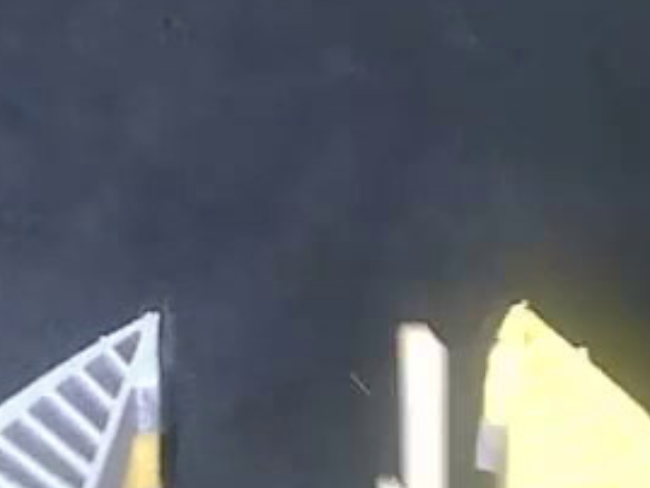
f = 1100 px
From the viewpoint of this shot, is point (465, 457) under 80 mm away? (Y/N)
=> N
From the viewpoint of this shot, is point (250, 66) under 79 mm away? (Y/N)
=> N
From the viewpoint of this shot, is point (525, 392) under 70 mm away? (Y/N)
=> N
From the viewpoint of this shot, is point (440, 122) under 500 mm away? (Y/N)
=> Y
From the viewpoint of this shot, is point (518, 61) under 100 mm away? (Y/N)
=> N
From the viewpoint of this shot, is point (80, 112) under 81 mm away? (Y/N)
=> N
